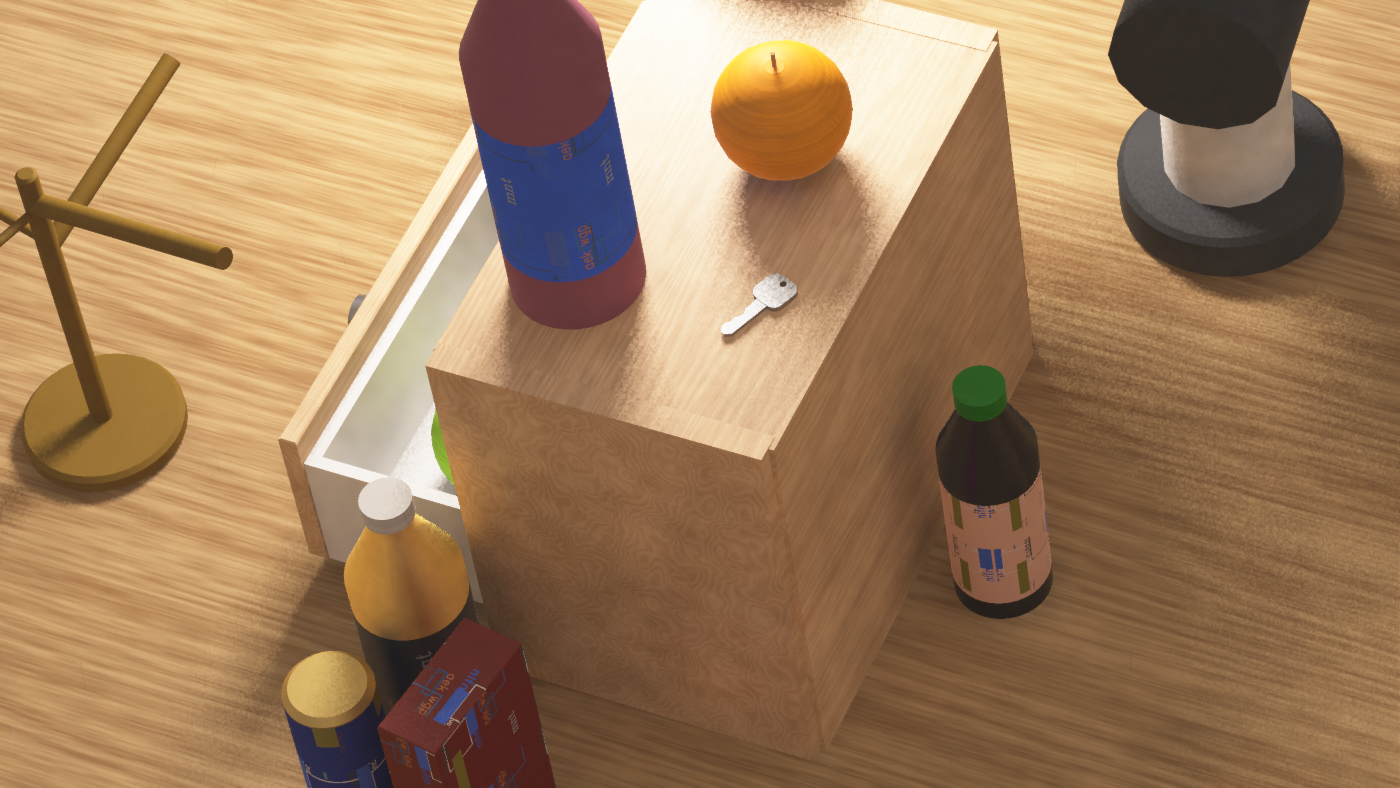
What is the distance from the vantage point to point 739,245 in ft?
10.164

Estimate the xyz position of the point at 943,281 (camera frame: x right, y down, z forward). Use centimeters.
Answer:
(13.8, -6.4, 319.2)

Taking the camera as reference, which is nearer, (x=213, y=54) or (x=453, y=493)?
(x=453, y=493)

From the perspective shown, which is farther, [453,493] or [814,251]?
[453,493]

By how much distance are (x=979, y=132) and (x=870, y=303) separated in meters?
0.152

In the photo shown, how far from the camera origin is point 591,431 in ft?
10.001

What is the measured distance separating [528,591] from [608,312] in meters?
0.211

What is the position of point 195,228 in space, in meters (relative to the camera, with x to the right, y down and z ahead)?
(-0.316, -0.104, 3.528)

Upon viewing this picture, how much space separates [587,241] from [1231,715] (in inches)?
18.94

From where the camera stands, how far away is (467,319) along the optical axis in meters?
3.087

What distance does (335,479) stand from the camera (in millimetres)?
3255

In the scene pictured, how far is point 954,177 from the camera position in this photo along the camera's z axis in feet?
10.376

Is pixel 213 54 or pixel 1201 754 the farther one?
pixel 213 54

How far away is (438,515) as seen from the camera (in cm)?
323.6

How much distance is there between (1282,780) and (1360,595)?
137 mm

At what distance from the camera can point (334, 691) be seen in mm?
3114

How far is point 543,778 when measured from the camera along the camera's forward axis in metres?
3.157

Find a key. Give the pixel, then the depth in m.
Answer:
[763, 301], 3.066 m
